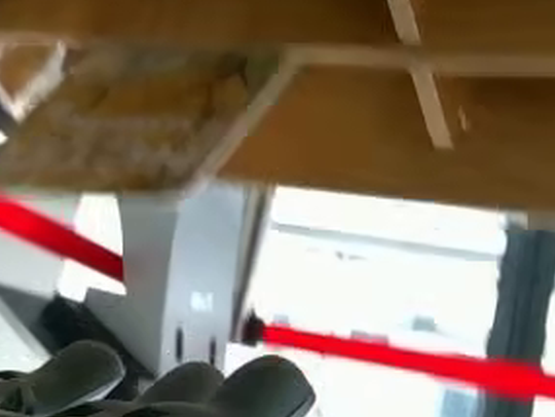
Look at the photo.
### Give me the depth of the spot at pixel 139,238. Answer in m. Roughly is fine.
1.4

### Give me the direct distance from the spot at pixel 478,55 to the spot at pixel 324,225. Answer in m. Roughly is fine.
4.3

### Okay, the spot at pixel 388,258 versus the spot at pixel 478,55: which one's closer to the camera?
spot at pixel 478,55

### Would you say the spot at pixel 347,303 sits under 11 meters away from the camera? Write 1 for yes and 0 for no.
1

